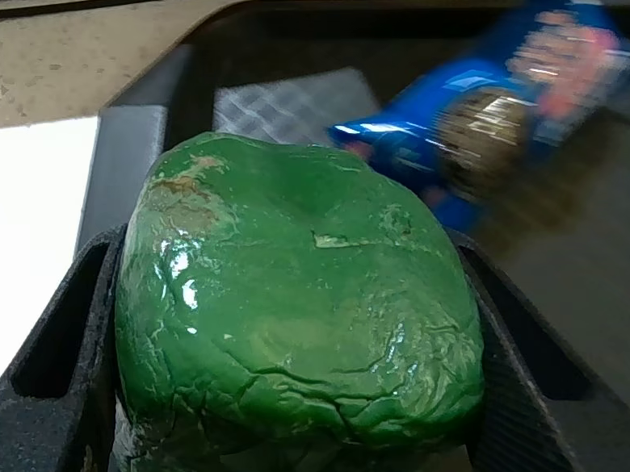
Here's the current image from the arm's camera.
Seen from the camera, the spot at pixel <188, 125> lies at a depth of 21 centimeters.
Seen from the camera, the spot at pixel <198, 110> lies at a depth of 21 centimeters.
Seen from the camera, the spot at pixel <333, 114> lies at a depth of 23 centimeters.
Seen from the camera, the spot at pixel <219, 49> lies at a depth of 23 centimeters.
